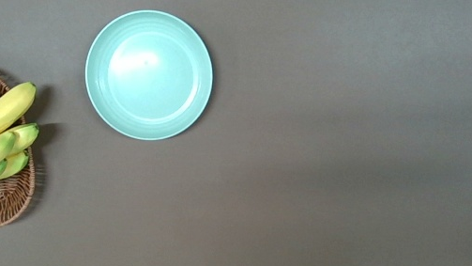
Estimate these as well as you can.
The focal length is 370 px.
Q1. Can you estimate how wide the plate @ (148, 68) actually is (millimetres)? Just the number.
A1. 199

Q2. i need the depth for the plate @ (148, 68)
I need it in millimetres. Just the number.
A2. 581

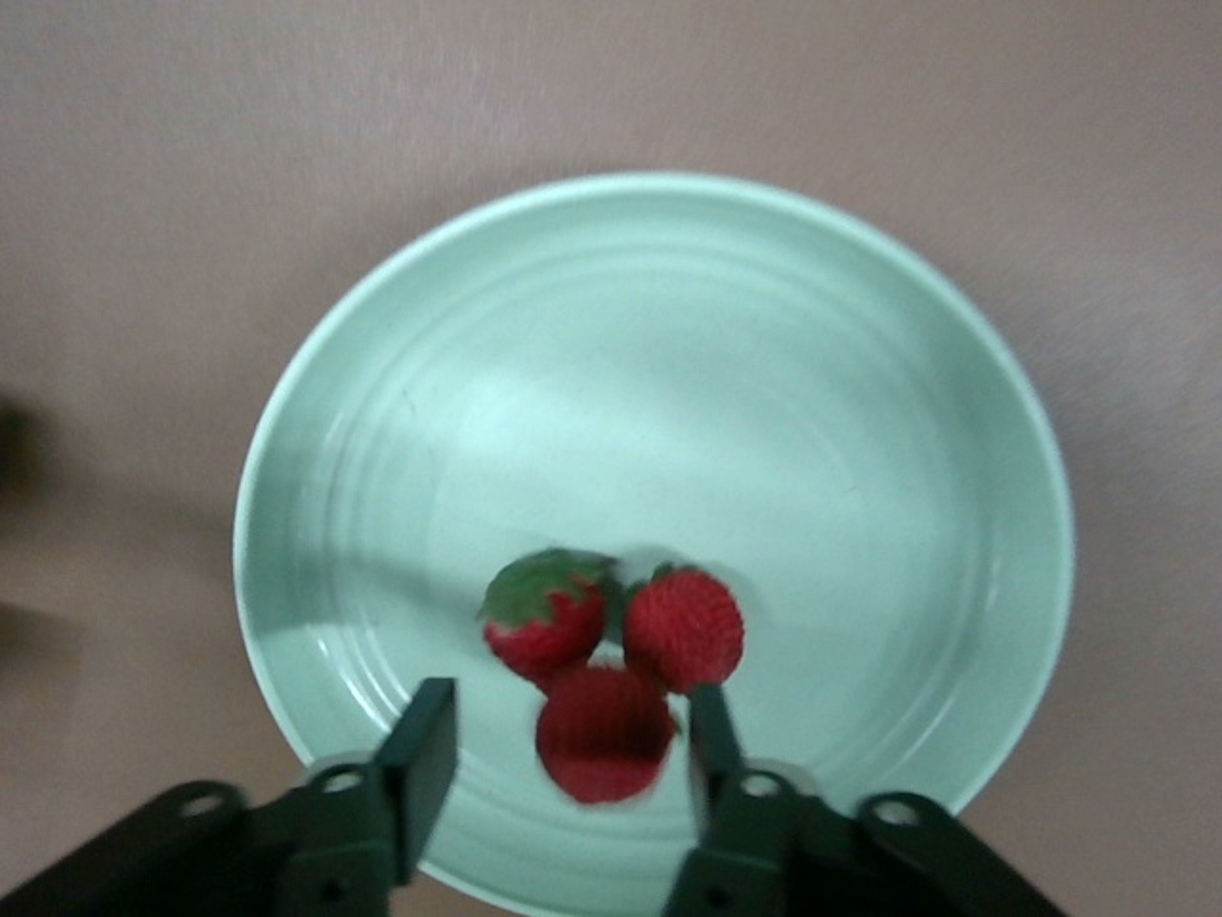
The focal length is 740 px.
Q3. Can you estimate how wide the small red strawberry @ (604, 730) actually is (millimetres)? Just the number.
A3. 30

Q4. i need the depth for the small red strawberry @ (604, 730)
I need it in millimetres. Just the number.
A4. 163

